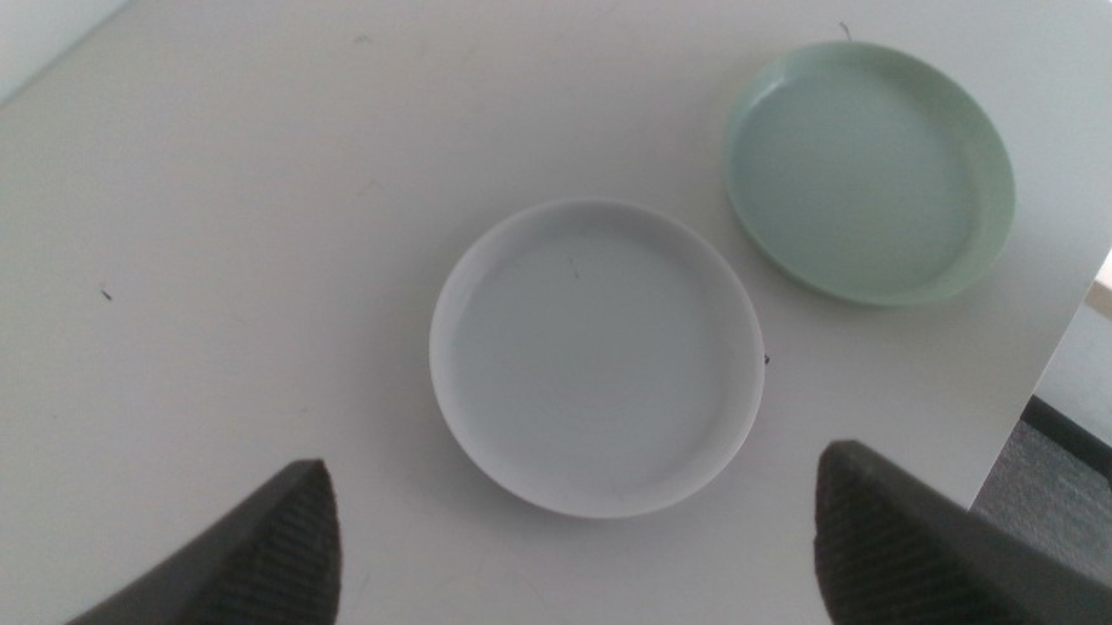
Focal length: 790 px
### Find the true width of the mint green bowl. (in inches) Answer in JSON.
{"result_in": 7}

